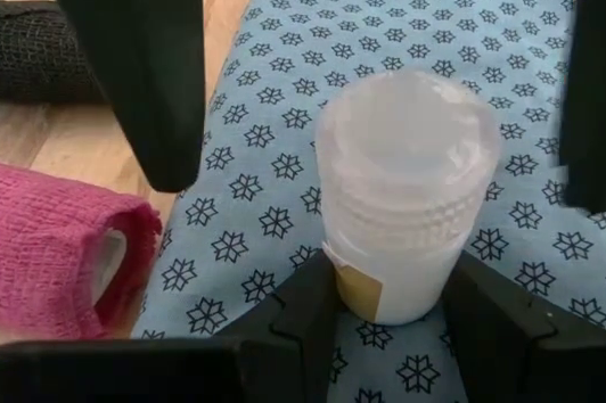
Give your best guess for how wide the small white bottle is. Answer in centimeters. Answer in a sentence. The estimated width of the small white bottle is 3.2 cm.
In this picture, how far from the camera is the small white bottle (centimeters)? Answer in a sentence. The depth of the small white bottle is 6.3 cm.
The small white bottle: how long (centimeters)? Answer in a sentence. Physically, the small white bottle is about 5.8 cm in length.
